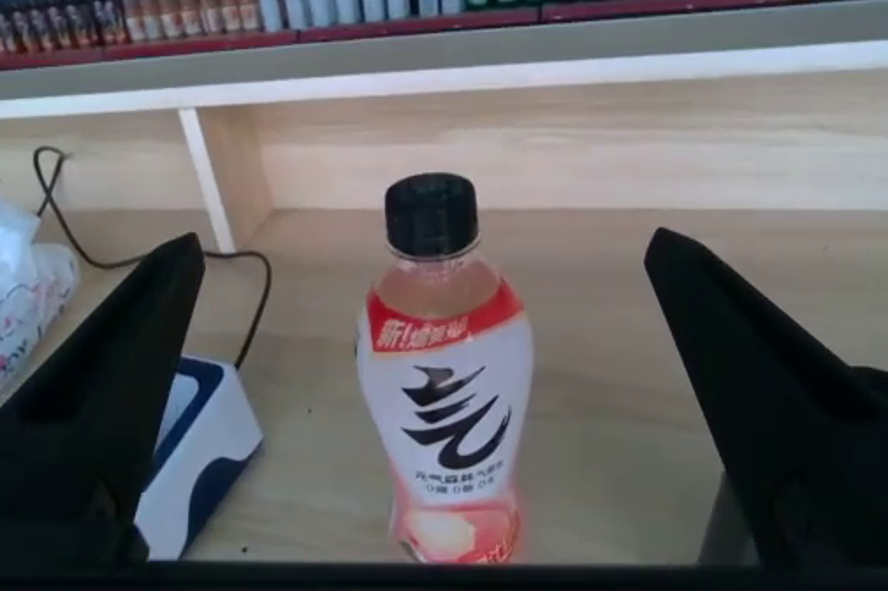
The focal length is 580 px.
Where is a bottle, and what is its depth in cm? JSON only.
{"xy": [445, 335], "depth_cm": 17.9}
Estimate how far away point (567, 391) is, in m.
0.387
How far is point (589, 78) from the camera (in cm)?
41.3
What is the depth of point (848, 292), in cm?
44.2
